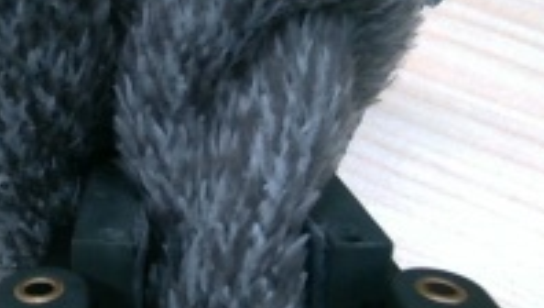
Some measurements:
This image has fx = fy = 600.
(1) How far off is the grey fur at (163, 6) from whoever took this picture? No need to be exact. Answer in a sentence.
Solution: The depth of the grey fur at (163, 6) is 7 centimetres.
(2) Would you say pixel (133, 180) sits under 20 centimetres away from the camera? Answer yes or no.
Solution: Yes.
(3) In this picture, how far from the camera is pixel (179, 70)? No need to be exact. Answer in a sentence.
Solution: Pixel (179, 70) appears at a camera distance of 7 centimetres.
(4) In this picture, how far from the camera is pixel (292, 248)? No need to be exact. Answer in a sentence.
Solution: Looking through the camera, pixel (292, 248) is about 8 centimetres away.
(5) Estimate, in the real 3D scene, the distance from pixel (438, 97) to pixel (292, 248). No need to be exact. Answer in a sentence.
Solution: The Euclidean distance from pixel (438, 97) to pixel (292, 248) measures 16 centimetres.
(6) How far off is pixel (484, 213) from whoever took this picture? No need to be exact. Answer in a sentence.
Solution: Pixel (484, 213) lies at roughly 20 centimetres from the camera.
